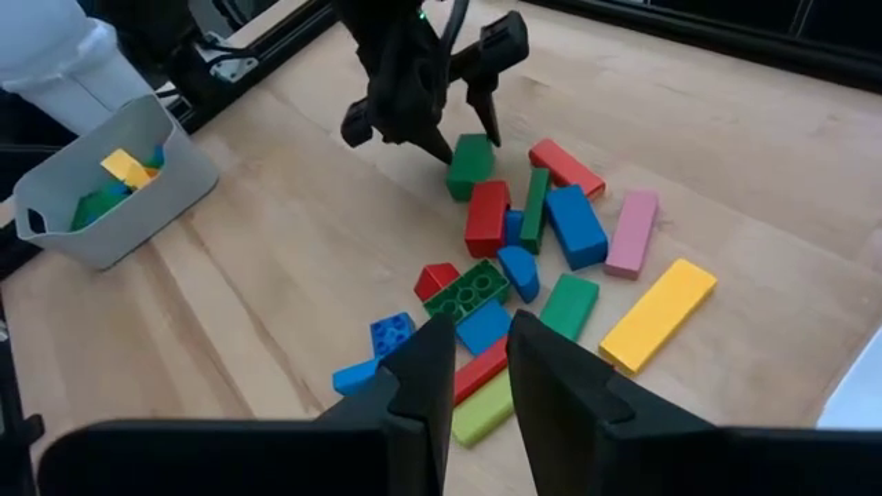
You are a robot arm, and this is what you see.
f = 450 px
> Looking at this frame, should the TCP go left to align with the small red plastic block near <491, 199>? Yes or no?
no
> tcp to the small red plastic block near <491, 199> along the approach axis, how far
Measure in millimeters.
about 274 mm
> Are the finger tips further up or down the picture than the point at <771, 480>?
up
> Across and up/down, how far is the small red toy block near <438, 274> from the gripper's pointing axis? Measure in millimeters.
15 mm left and 93 mm down
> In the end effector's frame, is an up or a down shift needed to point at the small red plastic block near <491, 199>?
down
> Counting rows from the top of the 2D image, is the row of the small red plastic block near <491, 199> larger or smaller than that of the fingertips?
smaller
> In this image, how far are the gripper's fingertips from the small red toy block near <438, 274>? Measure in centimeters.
about 25.9 cm
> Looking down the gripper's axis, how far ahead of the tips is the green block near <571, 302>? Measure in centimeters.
about 19.7 cm
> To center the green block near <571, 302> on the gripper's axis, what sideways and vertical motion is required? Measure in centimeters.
8.3 cm right and 9.6 cm down
